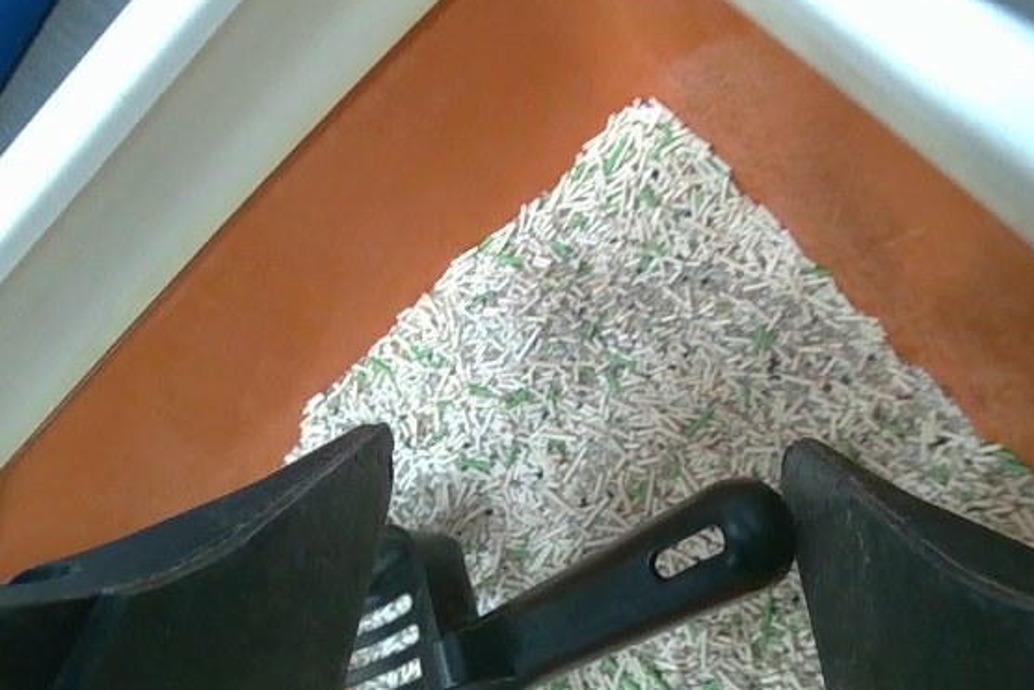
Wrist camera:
estimated width of the handle at pixel (609, 601) (metres) ... 0.020
